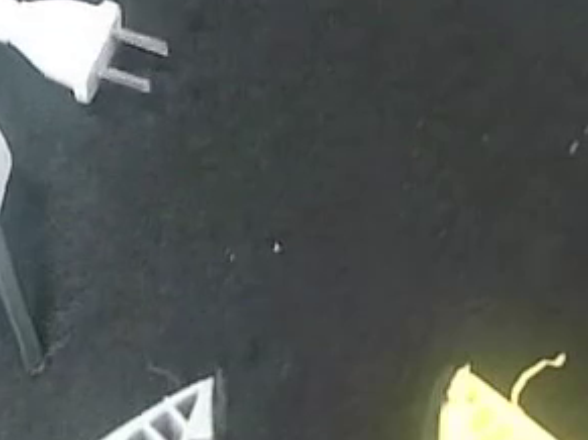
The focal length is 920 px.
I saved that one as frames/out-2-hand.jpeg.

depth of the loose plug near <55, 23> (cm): 23
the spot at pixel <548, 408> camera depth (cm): 21
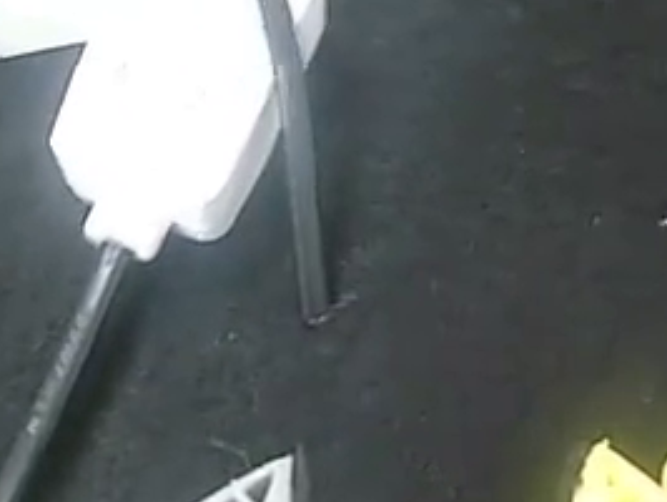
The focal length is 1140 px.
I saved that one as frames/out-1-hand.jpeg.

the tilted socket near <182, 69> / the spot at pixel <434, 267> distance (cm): 5
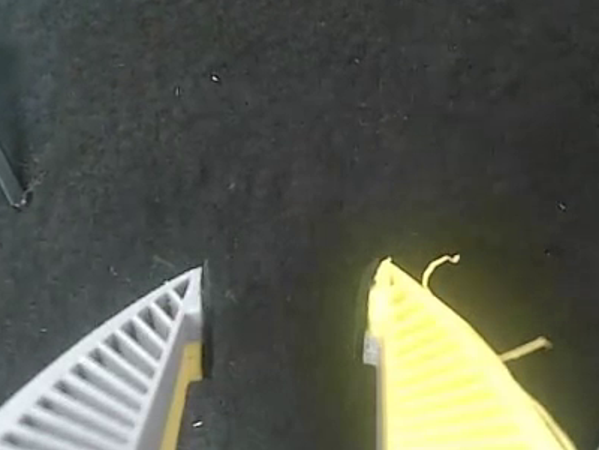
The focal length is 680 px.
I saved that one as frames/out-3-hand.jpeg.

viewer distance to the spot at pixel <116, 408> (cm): 9
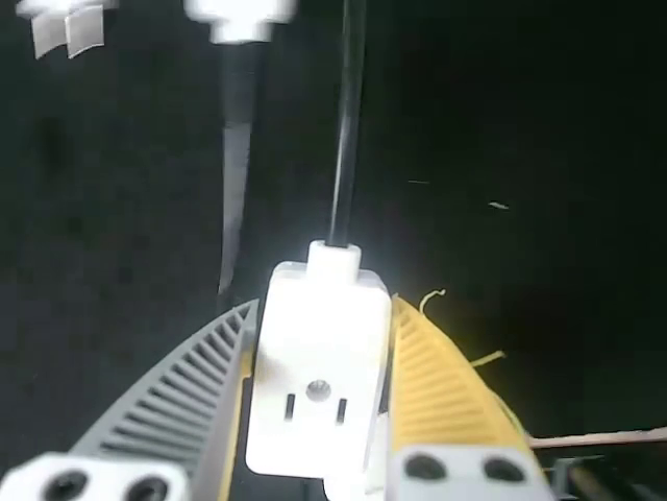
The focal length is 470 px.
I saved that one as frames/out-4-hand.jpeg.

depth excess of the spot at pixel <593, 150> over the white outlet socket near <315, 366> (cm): 9
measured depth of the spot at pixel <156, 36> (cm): 19
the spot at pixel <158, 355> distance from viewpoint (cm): 25
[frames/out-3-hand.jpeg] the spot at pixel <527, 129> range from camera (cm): 19
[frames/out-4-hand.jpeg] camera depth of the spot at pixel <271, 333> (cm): 12
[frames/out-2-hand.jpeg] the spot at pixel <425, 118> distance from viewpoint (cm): 24
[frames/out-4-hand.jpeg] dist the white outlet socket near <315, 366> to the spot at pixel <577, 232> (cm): 16
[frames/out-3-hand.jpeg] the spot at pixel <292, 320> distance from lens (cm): 17
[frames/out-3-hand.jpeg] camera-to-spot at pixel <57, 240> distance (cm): 17
